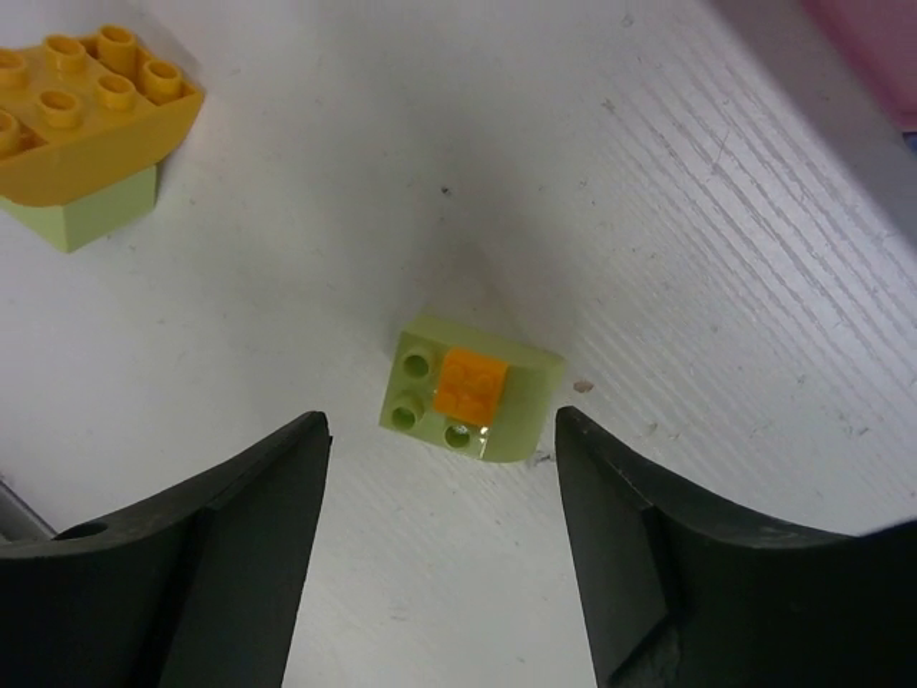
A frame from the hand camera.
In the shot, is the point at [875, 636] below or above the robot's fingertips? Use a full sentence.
The point at [875, 636] appears below the robot's fingertips in the shot.

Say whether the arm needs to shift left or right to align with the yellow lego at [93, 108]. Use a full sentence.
For alignment with the yellow lego at [93, 108], the direction of travel is left.

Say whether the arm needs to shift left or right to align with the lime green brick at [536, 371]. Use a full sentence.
For alignment with the lime green brick at [536, 371], the direction of travel is right.

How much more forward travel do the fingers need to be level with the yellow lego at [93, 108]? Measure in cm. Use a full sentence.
The axial distance from the jaws to the yellow lego at [93, 108] is 5.6 cm.

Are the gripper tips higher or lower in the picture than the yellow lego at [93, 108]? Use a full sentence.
In the picture, the gripper tips appear lower than the yellow lego at [93, 108].

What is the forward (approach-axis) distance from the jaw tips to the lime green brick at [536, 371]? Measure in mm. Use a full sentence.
In the pointing direction, the distance still to close between the jaws and the lime green brick at [536, 371] is 13 mm.

